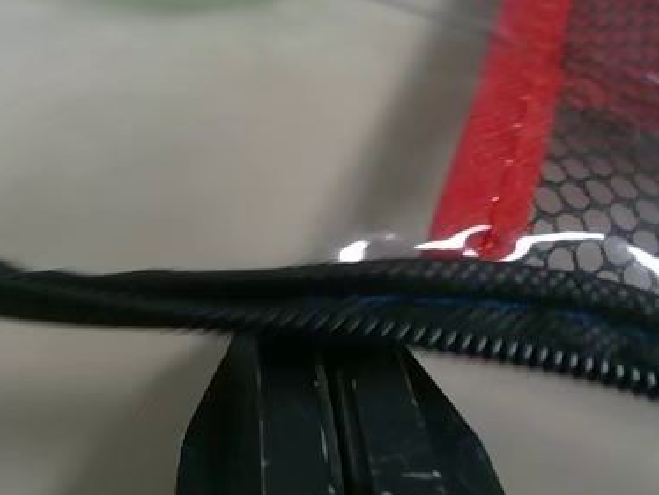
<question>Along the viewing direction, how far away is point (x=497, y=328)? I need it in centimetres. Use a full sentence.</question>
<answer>In camera coordinates, point (x=497, y=328) has a depth of 7.2 cm.</answer>
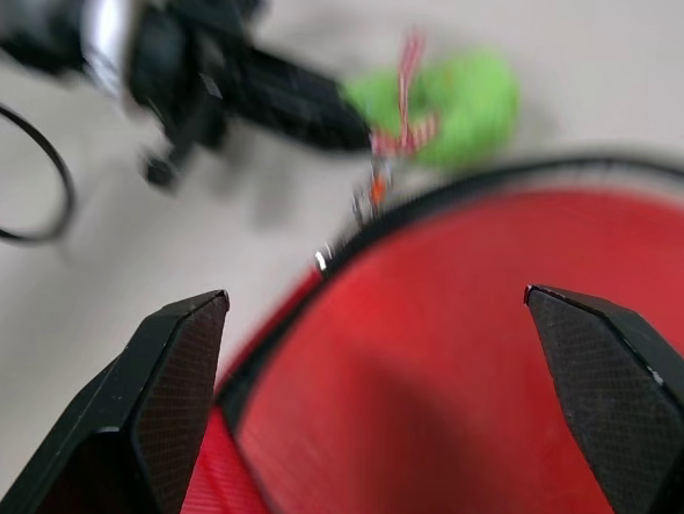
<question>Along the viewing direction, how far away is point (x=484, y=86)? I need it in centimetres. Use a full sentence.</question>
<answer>In camera coordinates, point (x=484, y=86) has a depth of 18.5 cm.</answer>
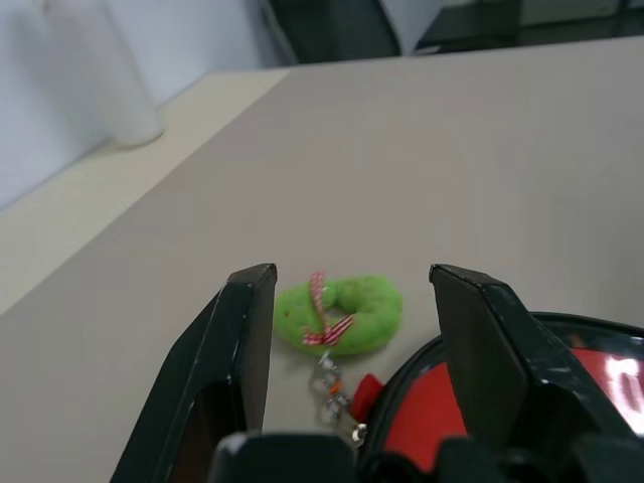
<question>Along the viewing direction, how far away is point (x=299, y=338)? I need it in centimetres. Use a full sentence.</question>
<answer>In camera coordinates, point (x=299, y=338) has a depth of 22.5 cm.</answer>
